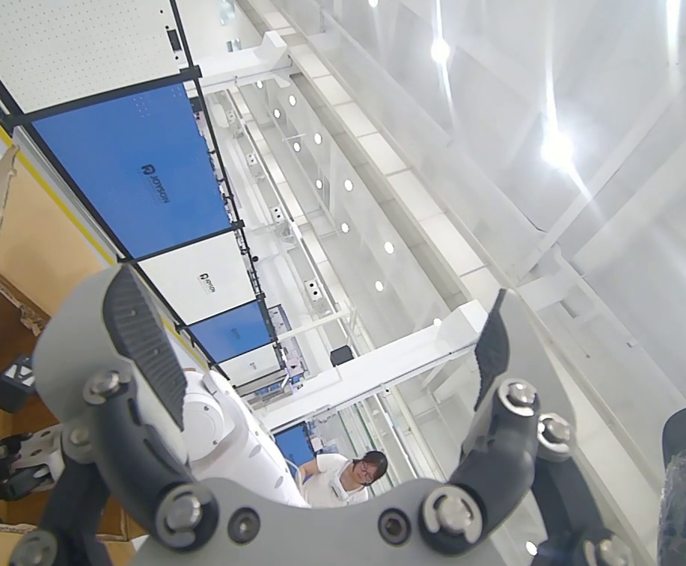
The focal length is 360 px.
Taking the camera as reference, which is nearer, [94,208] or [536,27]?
[94,208]

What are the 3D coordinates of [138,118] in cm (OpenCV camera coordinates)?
(-134.0, -108.4, 220.3)

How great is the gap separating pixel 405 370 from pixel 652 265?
3274 millimetres

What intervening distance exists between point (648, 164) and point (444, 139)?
297.1 centimetres

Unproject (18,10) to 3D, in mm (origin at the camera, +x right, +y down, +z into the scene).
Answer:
(-1615, -1356, 1525)

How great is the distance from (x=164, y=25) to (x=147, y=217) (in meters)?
1.473

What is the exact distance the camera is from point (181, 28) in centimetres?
193.3

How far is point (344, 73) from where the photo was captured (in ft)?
24.152

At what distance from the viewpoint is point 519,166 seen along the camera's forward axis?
493.6cm

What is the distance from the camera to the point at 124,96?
2.066 meters

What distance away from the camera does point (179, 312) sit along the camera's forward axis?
4.069m

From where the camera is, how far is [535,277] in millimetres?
5156

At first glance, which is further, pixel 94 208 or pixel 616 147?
pixel 616 147

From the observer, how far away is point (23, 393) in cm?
31.3

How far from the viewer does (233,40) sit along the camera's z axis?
25.354 ft

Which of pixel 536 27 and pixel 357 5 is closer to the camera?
pixel 536 27

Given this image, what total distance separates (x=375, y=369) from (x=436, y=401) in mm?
2897

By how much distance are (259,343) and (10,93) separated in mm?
4174

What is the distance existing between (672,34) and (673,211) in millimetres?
1614

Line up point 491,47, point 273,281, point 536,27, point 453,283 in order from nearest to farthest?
point 536,27 → point 491,47 → point 453,283 → point 273,281

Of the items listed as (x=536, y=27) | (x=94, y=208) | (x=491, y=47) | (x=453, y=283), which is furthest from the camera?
(x=453, y=283)

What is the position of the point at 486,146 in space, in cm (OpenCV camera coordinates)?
(211.1, -201.8, 529.8)

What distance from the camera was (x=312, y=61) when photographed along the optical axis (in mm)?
7667
